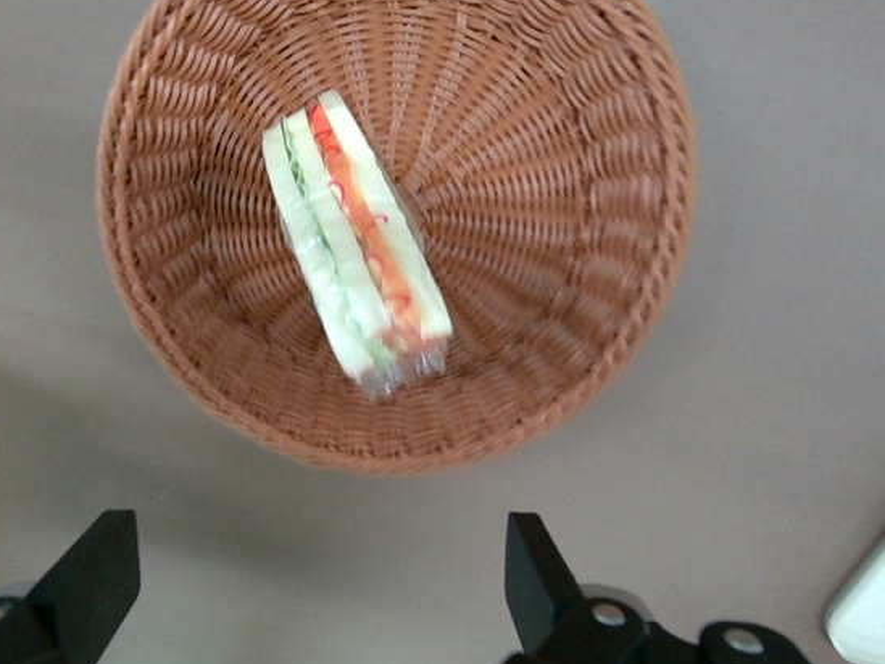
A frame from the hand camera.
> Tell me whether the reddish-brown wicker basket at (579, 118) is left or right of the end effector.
right
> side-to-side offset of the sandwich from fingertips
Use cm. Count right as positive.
0.6
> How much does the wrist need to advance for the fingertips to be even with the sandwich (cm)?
11.0
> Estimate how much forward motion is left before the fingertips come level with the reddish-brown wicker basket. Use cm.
18.9
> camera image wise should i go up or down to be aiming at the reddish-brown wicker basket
up
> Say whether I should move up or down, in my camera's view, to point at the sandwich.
up
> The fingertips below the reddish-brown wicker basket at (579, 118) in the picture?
yes
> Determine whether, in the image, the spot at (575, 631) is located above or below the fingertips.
below
